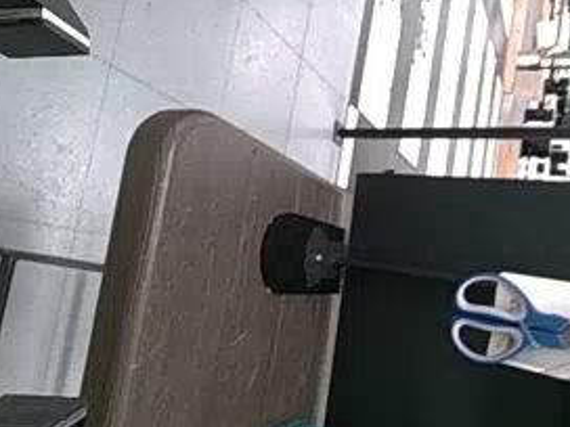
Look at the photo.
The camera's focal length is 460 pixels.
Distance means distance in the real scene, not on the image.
* **d(the point at (177, 321), the point at (376, 304)):** 0.275 m
* **camera proximity the point at (376, 304) vs the point at (319, 143):** the point at (376, 304)
* **sensor-to-point at (177, 321) distance:** 0.327 m
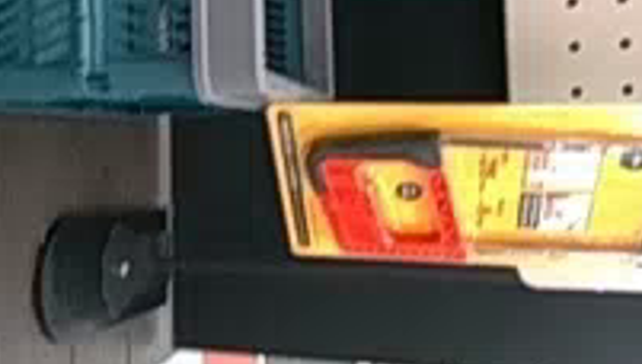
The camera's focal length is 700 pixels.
* **d(the point at (314, 154), the point at (448, 340)):** 0.226 m
* **sensor-to-point at (493, 87) distance:** 0.494 m
